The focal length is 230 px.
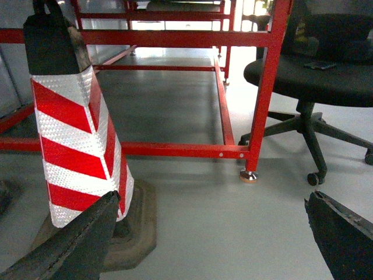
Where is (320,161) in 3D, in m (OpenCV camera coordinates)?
(0.537, 0.067, 0.958)

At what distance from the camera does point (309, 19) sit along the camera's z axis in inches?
43.77

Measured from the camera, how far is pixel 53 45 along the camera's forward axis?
1.579 feet

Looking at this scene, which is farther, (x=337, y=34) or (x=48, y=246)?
(x=337, y=34)

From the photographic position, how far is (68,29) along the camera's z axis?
1.590ft

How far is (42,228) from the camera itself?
2.444ft

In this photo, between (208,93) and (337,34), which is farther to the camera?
(208,93)

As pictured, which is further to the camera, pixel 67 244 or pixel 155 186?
pixel 155 186

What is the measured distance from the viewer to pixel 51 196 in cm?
61.4

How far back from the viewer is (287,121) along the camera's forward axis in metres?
1.138

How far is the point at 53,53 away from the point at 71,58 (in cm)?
3.5

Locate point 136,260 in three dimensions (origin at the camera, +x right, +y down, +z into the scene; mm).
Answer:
(-156, 330, 671)

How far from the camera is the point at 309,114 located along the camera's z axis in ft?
3.654

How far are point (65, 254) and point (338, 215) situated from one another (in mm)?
88

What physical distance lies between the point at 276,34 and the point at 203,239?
0.669 m

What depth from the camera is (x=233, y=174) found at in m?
1.036

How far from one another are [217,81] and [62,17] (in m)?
1.361

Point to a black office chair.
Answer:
(314, 76)
